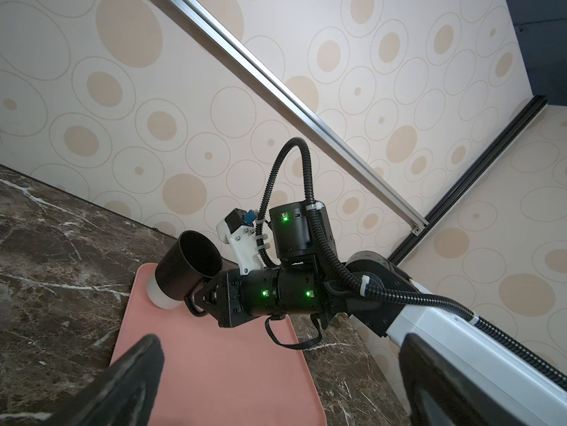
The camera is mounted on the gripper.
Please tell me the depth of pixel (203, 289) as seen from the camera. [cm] 35.4 cm
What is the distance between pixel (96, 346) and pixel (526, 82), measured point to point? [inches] 48.0 in
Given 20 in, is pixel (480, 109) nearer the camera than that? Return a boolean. false
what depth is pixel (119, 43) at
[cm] 43.3 cm
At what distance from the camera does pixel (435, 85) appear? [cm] 66.0 cm
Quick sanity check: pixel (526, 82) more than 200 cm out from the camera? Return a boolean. false
